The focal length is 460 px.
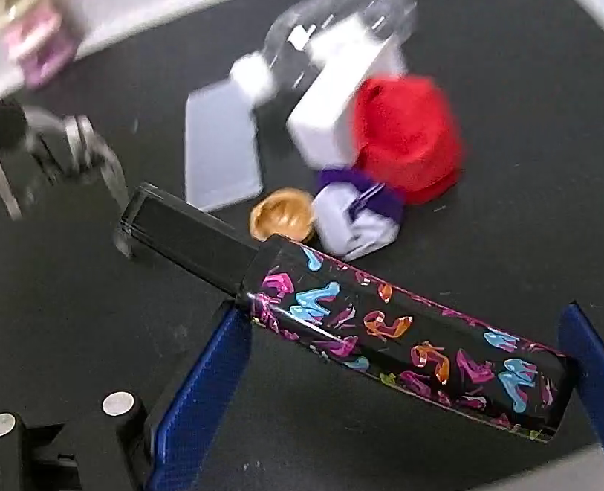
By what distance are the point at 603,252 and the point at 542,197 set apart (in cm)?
4.6

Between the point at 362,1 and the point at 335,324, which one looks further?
the point at 362,1

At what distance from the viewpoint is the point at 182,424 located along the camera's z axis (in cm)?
8.2

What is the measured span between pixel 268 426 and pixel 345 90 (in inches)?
6.85

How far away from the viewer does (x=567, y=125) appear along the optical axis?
0.783ft

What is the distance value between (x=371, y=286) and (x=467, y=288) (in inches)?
4.97

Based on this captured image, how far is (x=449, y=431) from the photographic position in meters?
0.183

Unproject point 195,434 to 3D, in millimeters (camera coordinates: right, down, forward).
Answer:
(-23, 39, 87)

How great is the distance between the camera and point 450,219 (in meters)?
0.232

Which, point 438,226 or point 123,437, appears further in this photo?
point 438,226

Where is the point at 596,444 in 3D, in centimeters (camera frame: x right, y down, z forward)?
(12.3, 9.4, 15.8)

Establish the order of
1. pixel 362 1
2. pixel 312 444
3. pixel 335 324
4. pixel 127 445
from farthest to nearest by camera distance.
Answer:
pixel 362 1
pixel 312 444
pixel 335 324
pixel 127 445

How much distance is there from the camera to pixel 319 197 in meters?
0.218

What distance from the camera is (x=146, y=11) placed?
0.449 metres

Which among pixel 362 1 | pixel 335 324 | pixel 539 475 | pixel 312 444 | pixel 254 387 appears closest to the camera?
pixel 335 324

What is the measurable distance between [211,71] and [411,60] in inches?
6.42

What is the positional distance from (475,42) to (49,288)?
35.5 centimetres

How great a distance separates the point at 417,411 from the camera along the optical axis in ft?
0.629

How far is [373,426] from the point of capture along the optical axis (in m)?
0.194

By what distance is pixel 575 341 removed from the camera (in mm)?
94

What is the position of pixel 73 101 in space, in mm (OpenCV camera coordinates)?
(-233, -130, 395)

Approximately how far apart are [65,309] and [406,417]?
0.223 metres

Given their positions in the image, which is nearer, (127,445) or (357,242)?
(127,445)
